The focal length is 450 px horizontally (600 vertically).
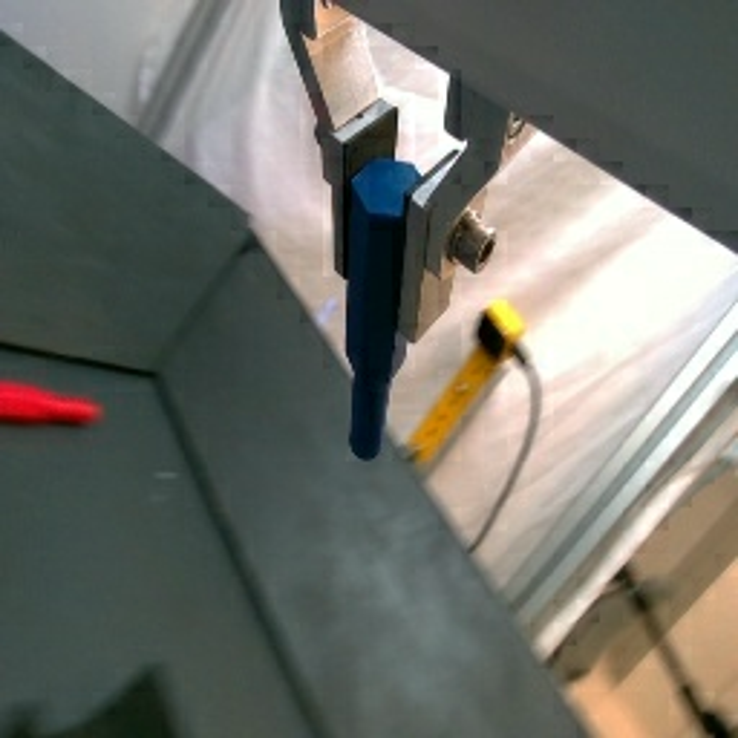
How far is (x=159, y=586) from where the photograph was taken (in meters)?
0.372

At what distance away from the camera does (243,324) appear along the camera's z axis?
592 mm

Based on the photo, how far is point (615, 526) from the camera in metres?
0.465

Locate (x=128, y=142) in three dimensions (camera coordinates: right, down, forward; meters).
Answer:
(-0.257, -0.191, 0.495)

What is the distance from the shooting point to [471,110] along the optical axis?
0.093 meters

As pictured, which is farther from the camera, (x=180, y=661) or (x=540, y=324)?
(x=540, y=324)

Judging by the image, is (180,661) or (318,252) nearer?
(180,661)

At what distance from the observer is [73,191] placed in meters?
0.448

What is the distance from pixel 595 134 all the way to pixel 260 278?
0.599m

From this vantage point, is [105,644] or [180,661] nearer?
[105,644]

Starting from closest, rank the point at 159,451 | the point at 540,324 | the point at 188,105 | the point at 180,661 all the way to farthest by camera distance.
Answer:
1. the point at 180,661
2. the point at 159,451
3. the point at 540,324
4. the point at 188,105

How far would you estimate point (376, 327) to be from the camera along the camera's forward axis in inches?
5.79

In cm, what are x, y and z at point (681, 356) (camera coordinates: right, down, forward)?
(35.3, -1.3, 49.1)

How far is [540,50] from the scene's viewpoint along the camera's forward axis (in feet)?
0.214

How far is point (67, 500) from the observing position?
0.359 m

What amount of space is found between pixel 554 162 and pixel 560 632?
411 millimetres

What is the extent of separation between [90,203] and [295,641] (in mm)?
390

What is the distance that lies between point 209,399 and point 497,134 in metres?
0.490

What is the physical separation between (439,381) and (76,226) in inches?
16.85

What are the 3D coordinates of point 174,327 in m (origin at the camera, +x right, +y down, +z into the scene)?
(-0.233, -0.042, 0.564)

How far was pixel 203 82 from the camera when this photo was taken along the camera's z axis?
0.851m

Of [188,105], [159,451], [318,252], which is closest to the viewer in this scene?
[159,451]

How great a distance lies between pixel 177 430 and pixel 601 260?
51.6 cm
